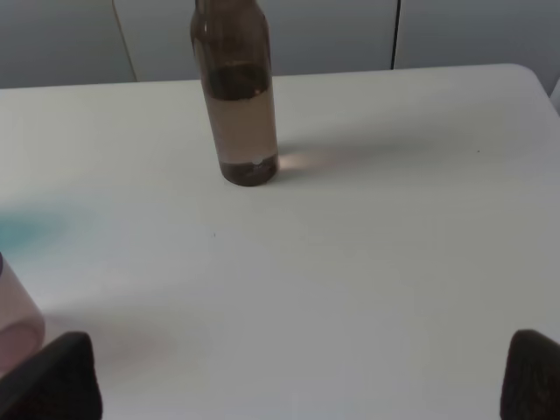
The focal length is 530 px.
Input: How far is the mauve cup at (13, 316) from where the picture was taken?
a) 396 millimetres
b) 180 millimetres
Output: a) 396 millimetres
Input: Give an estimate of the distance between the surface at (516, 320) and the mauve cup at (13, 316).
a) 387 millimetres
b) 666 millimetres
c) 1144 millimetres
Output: a) 387 millimetres
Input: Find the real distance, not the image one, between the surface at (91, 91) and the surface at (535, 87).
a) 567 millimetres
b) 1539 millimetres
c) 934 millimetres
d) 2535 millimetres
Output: a) 567 millimetres
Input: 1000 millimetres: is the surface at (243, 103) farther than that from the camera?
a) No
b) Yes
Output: a) No
